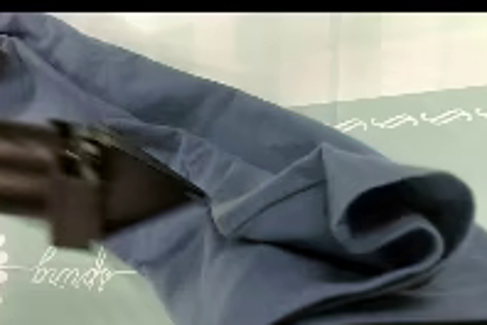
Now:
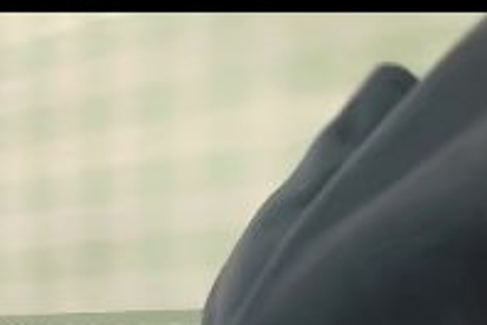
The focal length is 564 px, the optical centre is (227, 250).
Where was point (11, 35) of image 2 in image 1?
out of view
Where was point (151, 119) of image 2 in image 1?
out of view
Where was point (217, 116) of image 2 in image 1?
out of view
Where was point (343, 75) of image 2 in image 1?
out of view
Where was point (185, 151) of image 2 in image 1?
out of view
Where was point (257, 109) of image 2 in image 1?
out of view
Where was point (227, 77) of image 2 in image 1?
out of view
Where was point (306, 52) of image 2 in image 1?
out of view
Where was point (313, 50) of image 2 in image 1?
out of view
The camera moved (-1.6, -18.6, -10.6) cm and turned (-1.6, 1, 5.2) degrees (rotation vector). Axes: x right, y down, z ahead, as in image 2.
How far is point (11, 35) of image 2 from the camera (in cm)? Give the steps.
Match in image 1: out of view, so can't triangulate
Estimated depth ≈ 67.1 cm
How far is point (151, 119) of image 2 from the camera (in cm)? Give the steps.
Match in image 1: out of view, so can't triangulate
Estimated depth ≈ 59.1 cm
